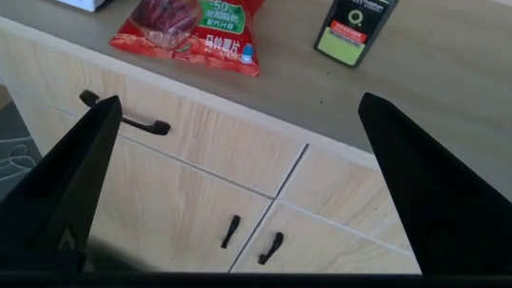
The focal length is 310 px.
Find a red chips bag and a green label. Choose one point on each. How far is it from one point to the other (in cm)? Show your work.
Red chips bag: at (188, 24), depth ≈ 33.5 cm
Green label: at (224, 17), depth ≈ 33.3 cm
Offset across the image ≈ 3.9 cm
Depth offset = 33.5 − 33.3 = 0.2 cm
Distance = √(offset across the image² + depth offset²) = √(3.9² + 0.2²) = 3.9 cm
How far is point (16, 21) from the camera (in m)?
0.387
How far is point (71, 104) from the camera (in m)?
0.469
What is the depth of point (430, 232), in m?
0.083
